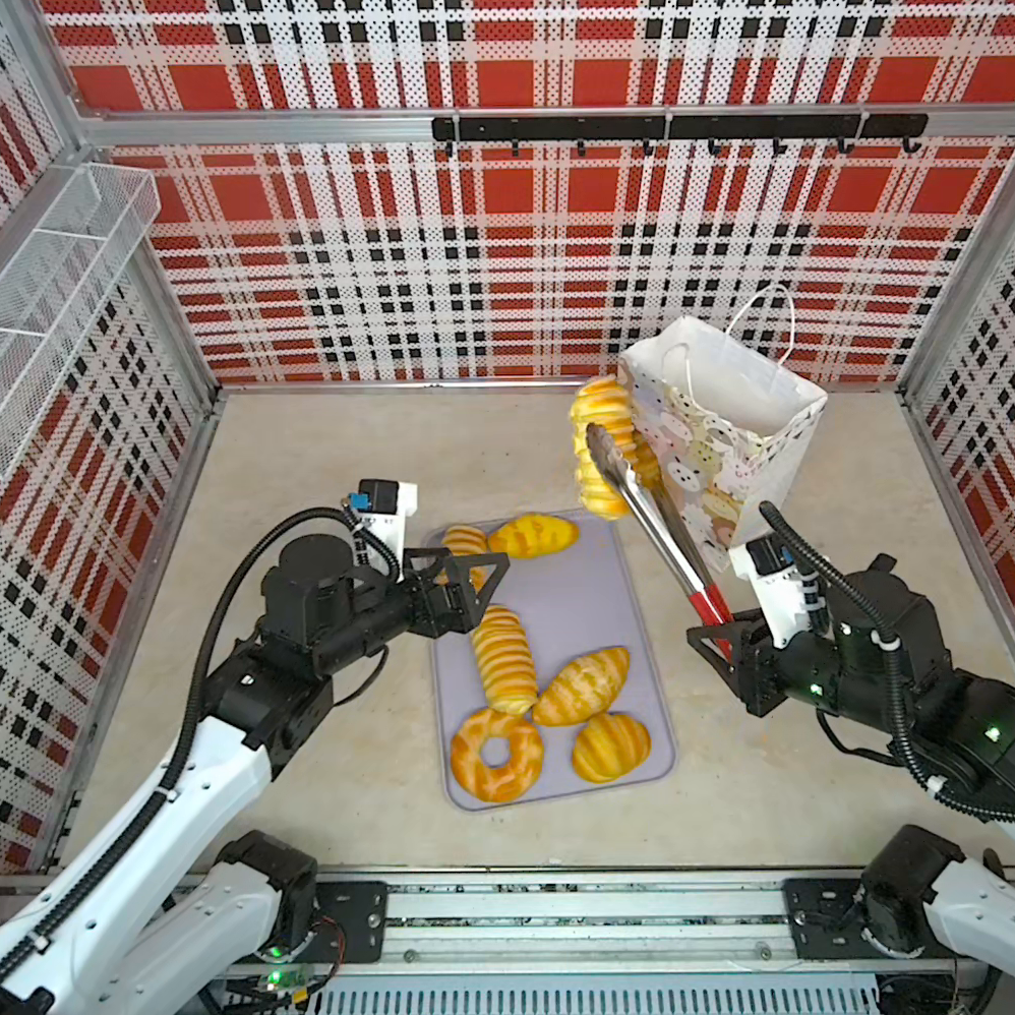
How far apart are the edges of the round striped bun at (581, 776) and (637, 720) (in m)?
0.086
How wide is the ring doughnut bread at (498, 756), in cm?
10.8
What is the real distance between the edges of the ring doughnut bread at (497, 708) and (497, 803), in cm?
10.0
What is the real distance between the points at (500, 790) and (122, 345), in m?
0.784
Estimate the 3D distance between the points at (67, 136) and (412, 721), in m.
0.814
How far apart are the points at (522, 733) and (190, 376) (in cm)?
78.3
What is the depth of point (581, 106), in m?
0.910
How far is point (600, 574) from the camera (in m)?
0.986
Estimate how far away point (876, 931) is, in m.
0.714
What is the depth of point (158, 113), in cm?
91.1
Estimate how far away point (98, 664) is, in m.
0.972
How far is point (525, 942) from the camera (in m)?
0.743
